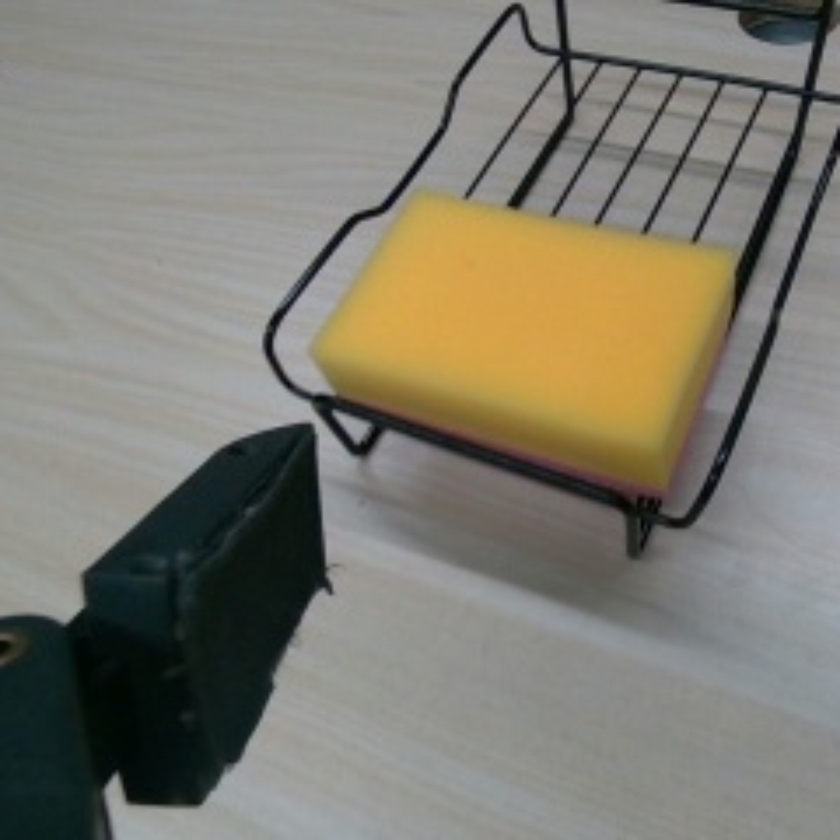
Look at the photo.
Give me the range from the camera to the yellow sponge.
21 cm
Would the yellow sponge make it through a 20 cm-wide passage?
Yes
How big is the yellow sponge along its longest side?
11 cm
